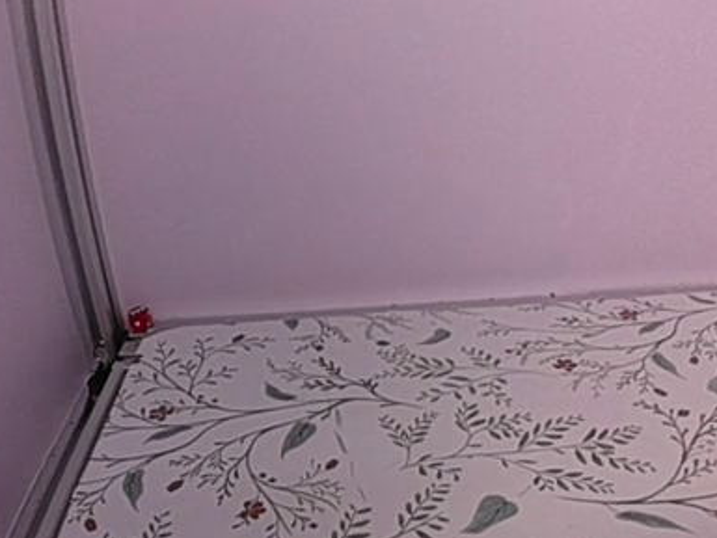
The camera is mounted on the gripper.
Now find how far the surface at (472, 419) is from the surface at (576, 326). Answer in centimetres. approx 13.6 centimetres
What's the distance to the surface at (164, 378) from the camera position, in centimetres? 40.4 centimetres or so.
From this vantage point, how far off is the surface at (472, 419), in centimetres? 35.3 centimetres or so.
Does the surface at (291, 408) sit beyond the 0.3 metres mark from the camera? yes
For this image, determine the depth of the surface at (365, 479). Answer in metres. Around 0.314 metres.
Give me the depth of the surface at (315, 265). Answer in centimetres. Looks like 49.8 centimetres.
